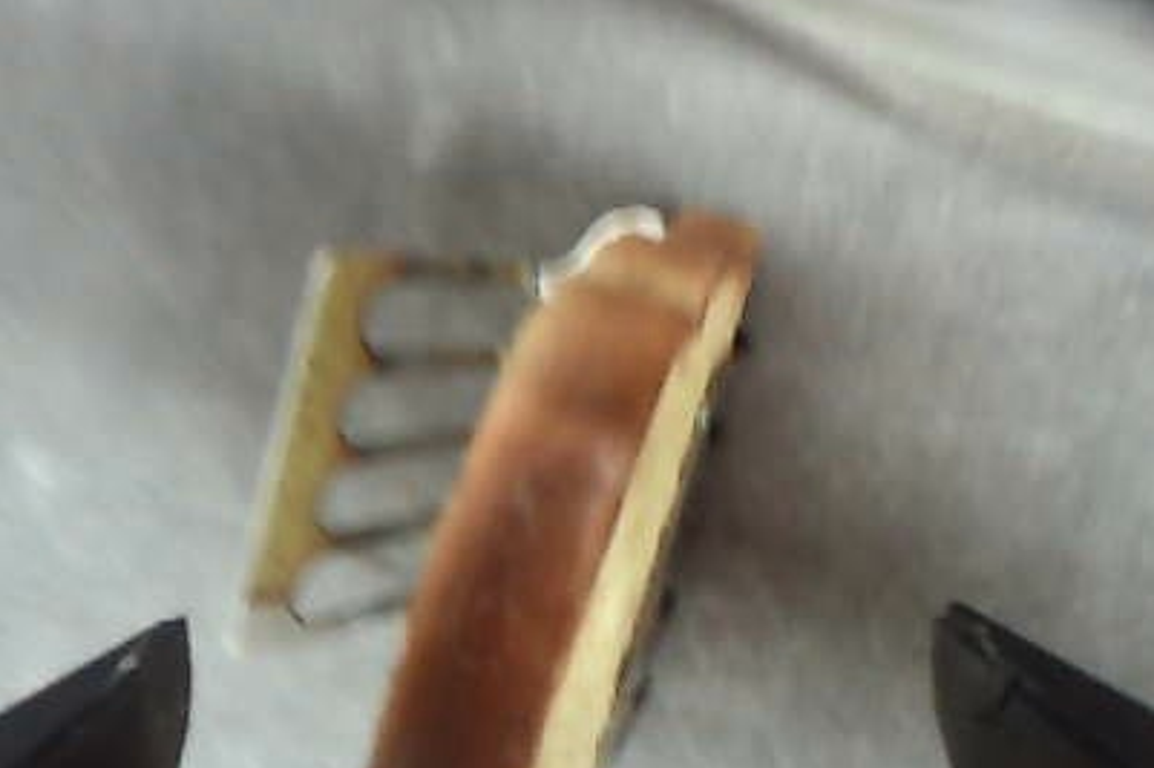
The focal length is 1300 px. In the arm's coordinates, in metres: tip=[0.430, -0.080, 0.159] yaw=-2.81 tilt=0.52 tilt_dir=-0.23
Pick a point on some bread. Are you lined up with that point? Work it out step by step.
Bread: pixel (530, 648)
Where the gripper would land: (580, 644)
Offset right in the picture ≈ -0.004 m
Offset up in the picture ≈ -0.001 m
Picture right, in the arm's axes = (cos(yaw), sin(yaw)) = (cos(-2.81), sin(-2.81)) = (-0.946, -0.326)
Picture up, in the arm's axes = (-sin(yaw), cos(yaw)) = (0.326, -0.946)
Move = offset right · picture right + offset up · picture up = -0.004 · (-0.946, -0.326) + (-0.001) · (0.326, -0.946) = (0.003, 0.002) m
New position = tip + move = (0.430, -0.080) + (0.003, 0.002) = (0.433, -0.078) m
Length of the move = √(0.003² + 0.002²) = 0.004 m
Lined up (within 0.02 m)? 0.004 < 0.02, so yes
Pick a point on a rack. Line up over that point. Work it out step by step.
Rack: pixel (378, 453)
Where the gripper would land: (580, 644)
Offset right in the picture ≈ -0.107 m
Offset up in the picture ≈ 0.000 m
Picture right, in the arm's axes = (cos(yaw), sin(yaw)) = (cos(-2.81), sin(-2.81)) = (-0.946, -0.326)
Picture up, in the arm's axes = (-sin(yaw), cos(yaw)) = (0.326, -0.946)
Move = offset right · picture right + offset up · picture up = -0.107 · (-0.946, -0.326) + 0.000 · (0.326, -0.946) = (0.101, 0.035) m
New position = tip + move = (0.430, -0.080) + (0.101, 0.035) = (0.531, -0.045) m
Length of the move = √(0.101² + 0.035²) = 0.107 m
Lined up already (within 0.02 m)? 0.107 ≥ 0.02, so no
